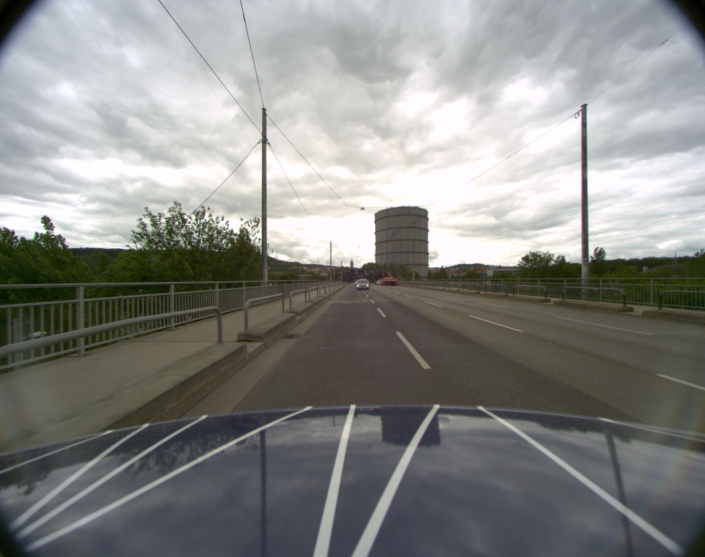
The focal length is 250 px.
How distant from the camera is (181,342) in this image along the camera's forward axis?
6.03 metres

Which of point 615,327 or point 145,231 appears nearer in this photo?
point 615,327

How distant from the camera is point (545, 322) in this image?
27.7 ft

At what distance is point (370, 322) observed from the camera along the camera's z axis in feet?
29.5

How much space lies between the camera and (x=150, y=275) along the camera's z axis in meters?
12.5

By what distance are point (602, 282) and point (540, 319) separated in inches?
317

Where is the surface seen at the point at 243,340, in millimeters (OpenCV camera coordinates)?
(-2473, 1319, 5560)

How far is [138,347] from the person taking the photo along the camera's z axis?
5664 mm

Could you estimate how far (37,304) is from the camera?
12157mm

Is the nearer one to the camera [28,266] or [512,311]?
[512,311]

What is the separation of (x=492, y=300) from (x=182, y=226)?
2003 centimetres

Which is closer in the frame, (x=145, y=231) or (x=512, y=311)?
(x=512, y=311)

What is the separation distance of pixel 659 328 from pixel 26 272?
26.8 meters

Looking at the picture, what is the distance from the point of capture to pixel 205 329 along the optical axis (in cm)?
758

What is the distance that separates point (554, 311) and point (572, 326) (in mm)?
4319

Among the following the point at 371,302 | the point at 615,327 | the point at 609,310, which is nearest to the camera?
the point at 615,327

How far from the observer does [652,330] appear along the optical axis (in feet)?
24.3

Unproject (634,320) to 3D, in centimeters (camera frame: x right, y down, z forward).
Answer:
(1026, 143, 904)

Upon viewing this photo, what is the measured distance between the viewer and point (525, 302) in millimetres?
15341

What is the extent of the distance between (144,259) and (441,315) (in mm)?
16595

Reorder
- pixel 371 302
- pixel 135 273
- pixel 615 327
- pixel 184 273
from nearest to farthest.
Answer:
pixel 615 327 → pixel 135 273 → pixel 184 273 → pixel 371 302

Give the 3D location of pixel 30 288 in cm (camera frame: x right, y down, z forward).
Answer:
(-1617, 37, 1236)

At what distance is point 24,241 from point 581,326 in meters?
28.0
